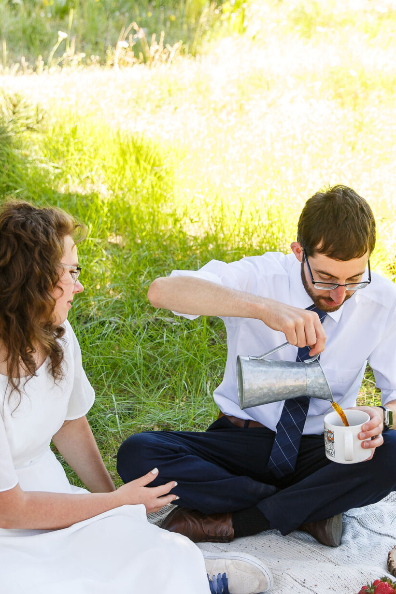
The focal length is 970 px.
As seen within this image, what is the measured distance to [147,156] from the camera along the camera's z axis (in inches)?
220

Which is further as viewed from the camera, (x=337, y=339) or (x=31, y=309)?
(x=337, y=339)

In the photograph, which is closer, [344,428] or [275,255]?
[344,428]

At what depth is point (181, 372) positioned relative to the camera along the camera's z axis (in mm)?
4148

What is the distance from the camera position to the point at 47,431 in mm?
2643

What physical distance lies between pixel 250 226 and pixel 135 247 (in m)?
0.60

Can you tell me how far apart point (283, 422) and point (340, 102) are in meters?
4.04

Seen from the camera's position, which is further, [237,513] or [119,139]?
[119,139]

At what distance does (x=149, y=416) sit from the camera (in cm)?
387

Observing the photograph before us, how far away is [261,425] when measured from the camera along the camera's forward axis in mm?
3179

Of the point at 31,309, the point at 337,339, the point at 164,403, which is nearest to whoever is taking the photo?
the point at 31,309

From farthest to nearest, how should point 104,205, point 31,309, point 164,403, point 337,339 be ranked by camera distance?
1. point 104,205
2. point 164,403
3. point 337,339
4. point 31,309

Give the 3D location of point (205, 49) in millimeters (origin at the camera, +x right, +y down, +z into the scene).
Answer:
(57, -1973, 7696)

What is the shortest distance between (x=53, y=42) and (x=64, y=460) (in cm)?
549

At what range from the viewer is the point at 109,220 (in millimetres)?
5054

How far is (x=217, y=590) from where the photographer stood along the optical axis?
277 centimetres

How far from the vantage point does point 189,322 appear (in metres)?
4.34

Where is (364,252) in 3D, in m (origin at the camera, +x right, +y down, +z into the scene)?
(0.48, -0.13, 2.74)

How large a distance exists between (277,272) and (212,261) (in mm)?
235

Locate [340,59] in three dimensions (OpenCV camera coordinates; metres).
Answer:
(1.07, -1.78, 7.19)

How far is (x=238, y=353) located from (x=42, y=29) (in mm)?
5850

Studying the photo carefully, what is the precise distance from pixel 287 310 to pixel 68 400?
66cm

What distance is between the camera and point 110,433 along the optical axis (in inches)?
149
